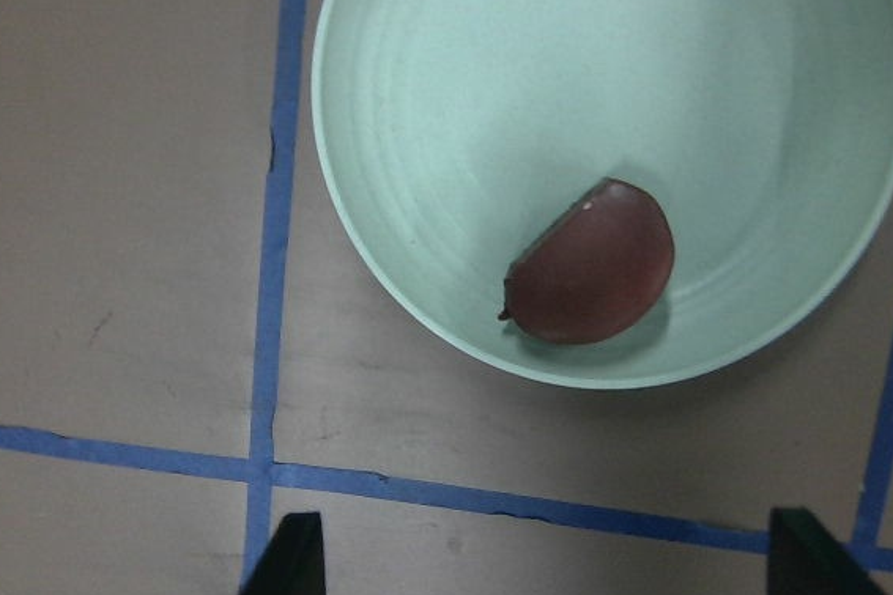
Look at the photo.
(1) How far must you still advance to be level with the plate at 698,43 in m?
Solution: 0.112 m.
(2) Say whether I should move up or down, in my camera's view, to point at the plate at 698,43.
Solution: Up.
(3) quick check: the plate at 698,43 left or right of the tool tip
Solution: Right.
